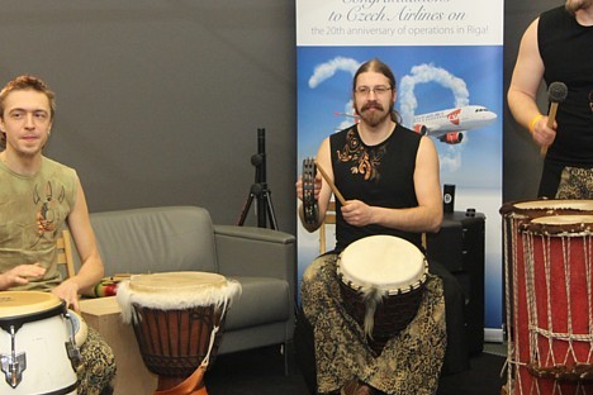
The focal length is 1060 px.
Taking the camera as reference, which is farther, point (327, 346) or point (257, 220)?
point (257, 220)

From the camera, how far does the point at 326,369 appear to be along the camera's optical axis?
3.96m

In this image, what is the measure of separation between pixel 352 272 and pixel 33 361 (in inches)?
53.1

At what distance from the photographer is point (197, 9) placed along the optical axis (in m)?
5.58

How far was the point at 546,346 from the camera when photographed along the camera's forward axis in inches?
123

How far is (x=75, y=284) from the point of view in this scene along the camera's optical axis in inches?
130

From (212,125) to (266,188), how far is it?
0.54 m

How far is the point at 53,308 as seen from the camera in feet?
8.92

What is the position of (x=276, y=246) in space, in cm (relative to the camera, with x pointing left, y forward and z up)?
(9, 471, -22)

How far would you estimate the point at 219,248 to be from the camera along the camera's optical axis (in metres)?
5.03

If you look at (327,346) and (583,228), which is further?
(327,346)

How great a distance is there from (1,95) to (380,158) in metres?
1.46

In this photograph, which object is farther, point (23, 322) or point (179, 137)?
point (179, 137)

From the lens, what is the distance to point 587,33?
348 cm

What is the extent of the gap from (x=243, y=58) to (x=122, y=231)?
55.3 inches

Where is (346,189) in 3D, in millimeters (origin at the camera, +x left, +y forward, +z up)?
(-193, 4082, 32)

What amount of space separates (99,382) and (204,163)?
2648mm

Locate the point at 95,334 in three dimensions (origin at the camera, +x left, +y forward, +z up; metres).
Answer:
(0.61, 3.24, -0.42)

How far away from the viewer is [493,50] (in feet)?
17.3

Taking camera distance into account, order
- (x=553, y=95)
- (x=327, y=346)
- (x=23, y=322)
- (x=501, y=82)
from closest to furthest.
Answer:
(x=23, y=322), (x=553, y=95), (x=327, y=346), (x=501, y=82)

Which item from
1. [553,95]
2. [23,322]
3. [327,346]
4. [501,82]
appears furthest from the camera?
[501,82]

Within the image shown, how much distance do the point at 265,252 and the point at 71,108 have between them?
1.26m

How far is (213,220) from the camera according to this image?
5.81 metres
